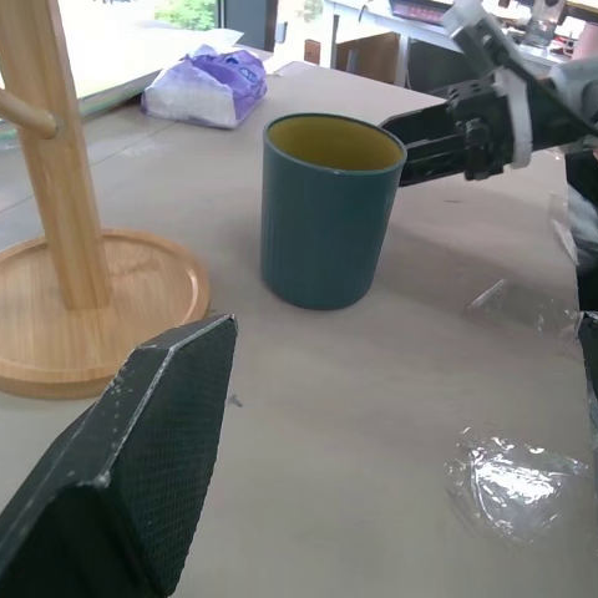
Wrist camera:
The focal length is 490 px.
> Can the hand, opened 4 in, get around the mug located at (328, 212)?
yes
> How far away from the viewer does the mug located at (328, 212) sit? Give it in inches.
approximately 9.8 in
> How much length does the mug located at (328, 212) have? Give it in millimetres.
approximately 113 mm
